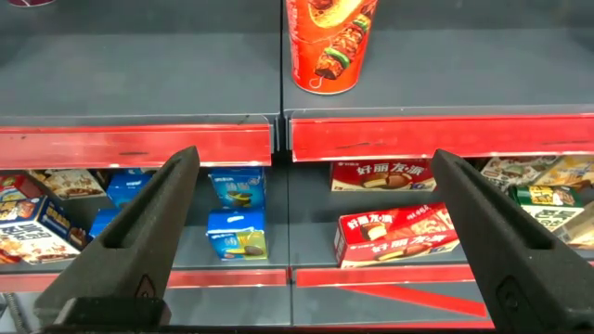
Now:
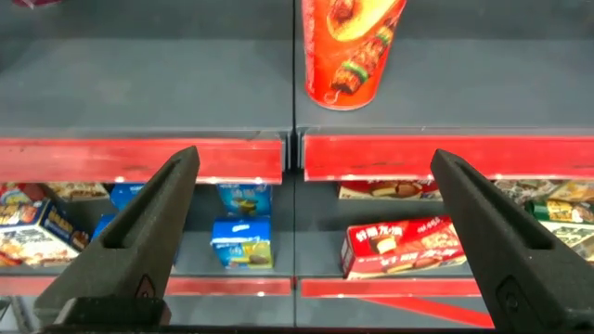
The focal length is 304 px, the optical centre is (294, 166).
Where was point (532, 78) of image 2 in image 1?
[505, 63]
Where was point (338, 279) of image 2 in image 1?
[332, 268]
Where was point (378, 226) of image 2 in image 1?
[369, 215]
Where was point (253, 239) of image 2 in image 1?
[248, 229]
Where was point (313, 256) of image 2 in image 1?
[307, 247]
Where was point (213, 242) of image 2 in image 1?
[208, 233]
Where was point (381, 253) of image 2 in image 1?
[372, 240]
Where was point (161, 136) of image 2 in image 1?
[156, 123]
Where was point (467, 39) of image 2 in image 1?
[445, 28]
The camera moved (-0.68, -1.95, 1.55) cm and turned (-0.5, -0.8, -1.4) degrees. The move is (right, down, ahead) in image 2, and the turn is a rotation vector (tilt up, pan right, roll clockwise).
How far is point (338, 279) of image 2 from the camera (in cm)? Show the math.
In image 1: (332, 268)
Lens distortion: small
With the camera's turn undone = (332, 268) rotated by (0.5, 0.8, 1.4) degrees = (334, 266)
Disparity in y = 266 - 279 = -13 px
Pixels from centre = 266 - 166 = 100 px
Depth = (focal length * move down - pixels from centre * move ahead) / disparity = (304 * (-1.95) - 100 * 1.55) / (-13) = (-592.8 - 155) / (-13) = -747.8 / (-13) = 57.5 cm
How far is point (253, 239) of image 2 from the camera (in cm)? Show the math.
In image 1: (248, 229)
Lens distortion: small
With the camera's turn undone = (248, 229) rotated by (0.5, 0.8, 1.4) degrees = (251, 225)
Disparity in y = 225 - 239 = -14 px
Pixels from centre = 225 - 166 = 59 px
Depth = (focal length * move down - pixels from centre * move ahead) / disparity = (304 * (-1.95) - 59 * 1.55) / (-14) = (-592.8 - 91.45) / (-14) = -684.25 / (-14) = 48.9 cm
